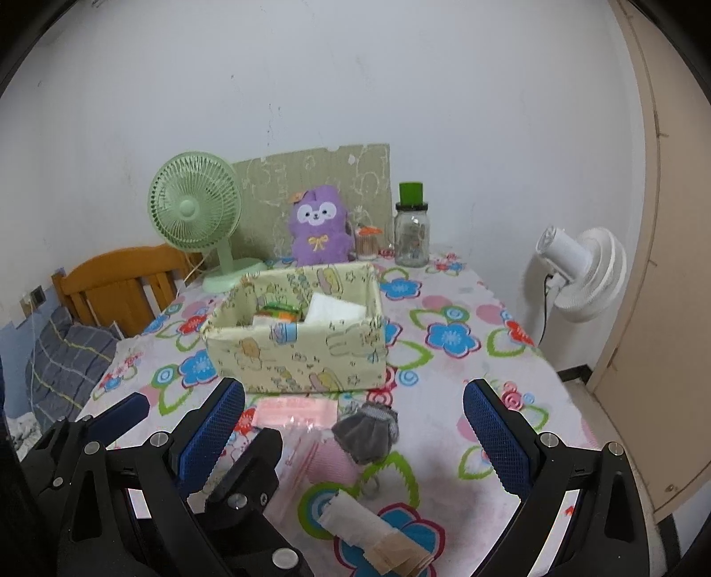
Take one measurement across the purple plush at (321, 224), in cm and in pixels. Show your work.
Real size ≈ 13.3 cm
Edge pixels: (289, 228), (346, 222)
Apparent size = √((346 - 289)² + (228 - 222)²) = 57 px
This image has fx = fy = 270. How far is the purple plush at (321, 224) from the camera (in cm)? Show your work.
Distance from the camera = focal length · real size / apparent size = 270 · 13.3 / 57 = 63.0 cm
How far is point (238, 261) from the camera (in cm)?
68.5
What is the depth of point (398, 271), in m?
0.586
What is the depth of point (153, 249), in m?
0.670
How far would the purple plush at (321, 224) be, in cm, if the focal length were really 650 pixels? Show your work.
Distance from the camera = focal length · real size / apparent size = 650 · 13.3 / 57 = 151.7 cm
